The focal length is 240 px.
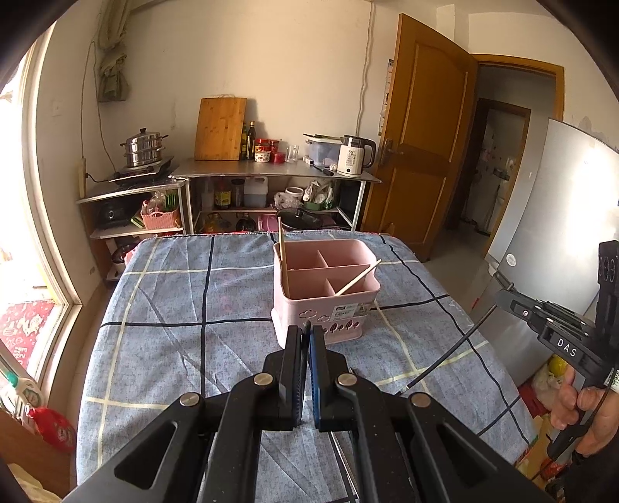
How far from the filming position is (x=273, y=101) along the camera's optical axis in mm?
1281

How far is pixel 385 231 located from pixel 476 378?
1.50 meters

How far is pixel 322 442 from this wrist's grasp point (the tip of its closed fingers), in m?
0.22

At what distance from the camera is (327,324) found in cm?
35.5

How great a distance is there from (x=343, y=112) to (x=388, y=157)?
491 mm

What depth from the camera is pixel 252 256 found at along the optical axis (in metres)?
0.55

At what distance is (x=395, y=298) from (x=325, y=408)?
0.46m

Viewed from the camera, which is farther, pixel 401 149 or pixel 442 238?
pixel 442 238

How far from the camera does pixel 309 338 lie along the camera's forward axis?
112 mm

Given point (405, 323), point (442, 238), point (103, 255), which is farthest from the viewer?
point (442, 238)

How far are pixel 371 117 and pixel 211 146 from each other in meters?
1.17

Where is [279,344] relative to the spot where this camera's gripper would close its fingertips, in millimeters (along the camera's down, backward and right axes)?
(84, -239, -44)

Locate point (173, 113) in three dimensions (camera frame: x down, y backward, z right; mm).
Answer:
(-1045, -1137, -881)

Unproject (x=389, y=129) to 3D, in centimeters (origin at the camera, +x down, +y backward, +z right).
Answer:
(-87.9, -122.8, 51.7)

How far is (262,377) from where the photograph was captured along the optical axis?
8.0 centimetres

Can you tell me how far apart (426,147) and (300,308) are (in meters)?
1.61

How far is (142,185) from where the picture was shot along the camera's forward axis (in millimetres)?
974

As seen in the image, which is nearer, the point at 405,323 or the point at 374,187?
the point at 405,323

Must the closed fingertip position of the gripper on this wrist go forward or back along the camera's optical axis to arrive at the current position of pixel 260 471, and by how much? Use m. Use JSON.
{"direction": "forward", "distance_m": 0.073}

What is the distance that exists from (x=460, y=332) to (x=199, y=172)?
1.27 meters

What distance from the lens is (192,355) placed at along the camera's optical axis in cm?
32.1

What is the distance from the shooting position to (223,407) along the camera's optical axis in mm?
68

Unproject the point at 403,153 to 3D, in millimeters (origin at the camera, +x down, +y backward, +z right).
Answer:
(-757, -1313, 624)

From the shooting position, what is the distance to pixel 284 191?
1.68 m

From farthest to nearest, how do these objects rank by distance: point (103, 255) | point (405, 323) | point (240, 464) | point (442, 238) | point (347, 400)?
point (442, 238), point (103, 255), point (405, 323), point (347, 400), point (240, 464)

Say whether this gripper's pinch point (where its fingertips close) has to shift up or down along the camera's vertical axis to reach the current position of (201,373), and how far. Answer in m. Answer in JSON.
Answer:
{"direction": "down", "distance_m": 0.115}
